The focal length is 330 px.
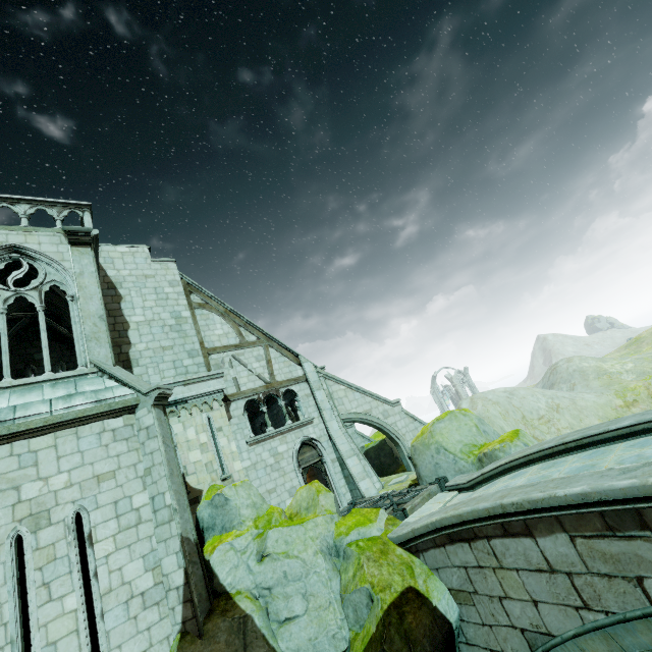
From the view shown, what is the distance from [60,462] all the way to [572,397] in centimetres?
4909

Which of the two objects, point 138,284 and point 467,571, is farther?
point 138,284

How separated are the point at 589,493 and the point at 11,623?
33.1 feet

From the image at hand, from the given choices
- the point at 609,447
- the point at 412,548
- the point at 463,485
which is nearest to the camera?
the point at 609,447

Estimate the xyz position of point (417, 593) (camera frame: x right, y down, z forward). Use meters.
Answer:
(1.87, 5.47, 6.67)

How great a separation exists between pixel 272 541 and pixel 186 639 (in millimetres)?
2365

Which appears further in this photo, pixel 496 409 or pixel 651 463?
pixel 496 409

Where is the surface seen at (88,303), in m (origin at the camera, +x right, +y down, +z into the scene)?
(-7.29, -0.70, 9.98)

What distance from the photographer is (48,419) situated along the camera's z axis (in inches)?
297

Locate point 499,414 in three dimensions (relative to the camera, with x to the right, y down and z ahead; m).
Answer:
(21.90, 11.11, 41.09)

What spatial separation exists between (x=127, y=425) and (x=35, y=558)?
2.91 metres

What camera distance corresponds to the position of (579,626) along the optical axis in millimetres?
4988

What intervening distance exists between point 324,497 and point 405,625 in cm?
354

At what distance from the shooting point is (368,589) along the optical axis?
22.5 feet

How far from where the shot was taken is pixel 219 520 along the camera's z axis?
30.1 feet

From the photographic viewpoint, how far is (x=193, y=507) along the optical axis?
36.0 feet

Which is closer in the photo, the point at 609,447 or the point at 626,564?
the point at 626,564

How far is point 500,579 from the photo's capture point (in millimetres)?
5898

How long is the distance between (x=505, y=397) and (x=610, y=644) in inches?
1689

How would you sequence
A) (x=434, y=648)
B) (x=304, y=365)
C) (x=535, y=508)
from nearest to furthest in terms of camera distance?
(x=535, y=508)
(x=434, y=648)
(x=304, y=365)

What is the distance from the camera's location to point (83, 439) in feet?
25.7

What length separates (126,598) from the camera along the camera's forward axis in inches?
272

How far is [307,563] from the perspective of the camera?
7.68 metres
